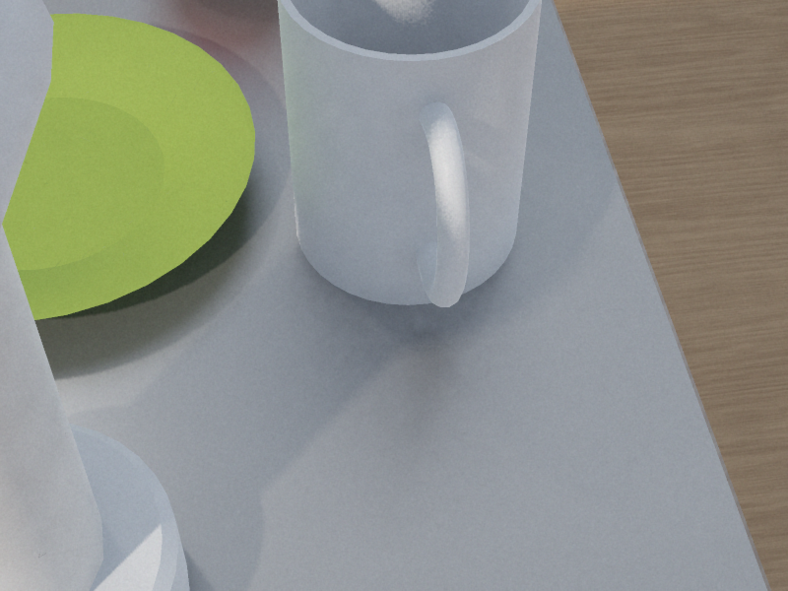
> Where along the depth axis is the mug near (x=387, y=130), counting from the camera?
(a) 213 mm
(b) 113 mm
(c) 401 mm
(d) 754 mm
(c)
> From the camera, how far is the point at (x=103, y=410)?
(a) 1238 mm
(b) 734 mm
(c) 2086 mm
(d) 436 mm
(d)
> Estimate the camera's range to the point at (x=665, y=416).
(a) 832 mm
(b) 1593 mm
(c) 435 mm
(c)
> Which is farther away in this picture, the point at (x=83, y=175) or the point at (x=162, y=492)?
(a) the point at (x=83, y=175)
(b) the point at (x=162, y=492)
(a)
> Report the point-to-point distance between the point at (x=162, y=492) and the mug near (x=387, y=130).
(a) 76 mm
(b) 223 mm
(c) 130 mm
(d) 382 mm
(c)
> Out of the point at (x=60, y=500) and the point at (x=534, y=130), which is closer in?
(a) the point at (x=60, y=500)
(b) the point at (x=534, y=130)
(a)
